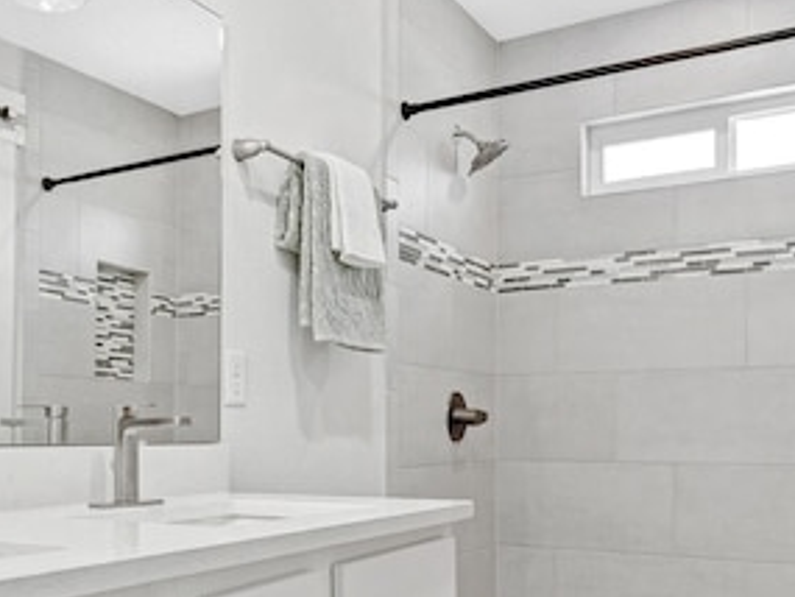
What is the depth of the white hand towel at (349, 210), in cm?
227.5
